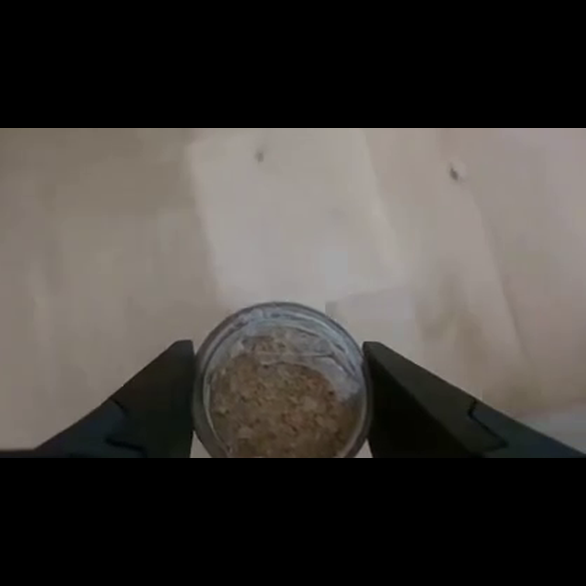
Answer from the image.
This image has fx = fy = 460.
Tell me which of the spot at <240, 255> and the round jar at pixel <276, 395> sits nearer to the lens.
The round jar at pixel <276, 395>.
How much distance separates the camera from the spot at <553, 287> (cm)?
Roughly 24.3cm.
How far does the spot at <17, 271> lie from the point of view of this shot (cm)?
Roughly 20.9cm.
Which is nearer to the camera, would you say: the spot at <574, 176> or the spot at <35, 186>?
The spot at <35, 186>.
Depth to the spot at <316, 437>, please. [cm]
Roughly 8.8cm.
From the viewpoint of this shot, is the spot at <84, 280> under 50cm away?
Yep.
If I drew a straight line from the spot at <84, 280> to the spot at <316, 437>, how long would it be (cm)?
Roughly 16.8cm.
